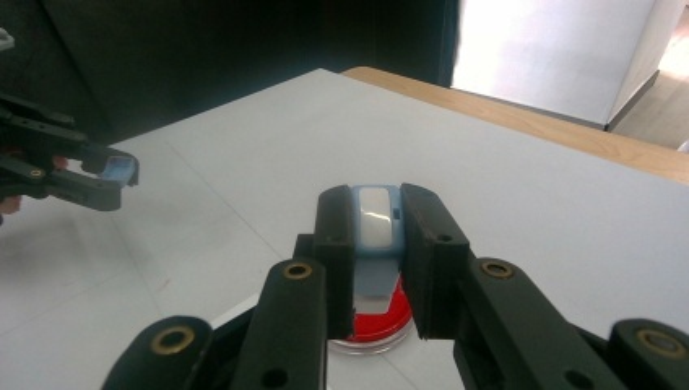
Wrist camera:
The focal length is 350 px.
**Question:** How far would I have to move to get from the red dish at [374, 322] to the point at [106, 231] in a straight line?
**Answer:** 0.268 metres

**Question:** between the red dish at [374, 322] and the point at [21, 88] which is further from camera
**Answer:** the point at [21, 88]

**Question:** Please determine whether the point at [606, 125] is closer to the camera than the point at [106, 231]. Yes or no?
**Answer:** no

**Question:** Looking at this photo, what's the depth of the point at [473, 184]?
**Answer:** 0.333 metres

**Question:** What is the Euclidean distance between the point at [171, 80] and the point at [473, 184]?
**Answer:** 1.094 metres

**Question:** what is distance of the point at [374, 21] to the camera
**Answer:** 1.372 metres

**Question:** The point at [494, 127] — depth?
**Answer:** 0.412 metres

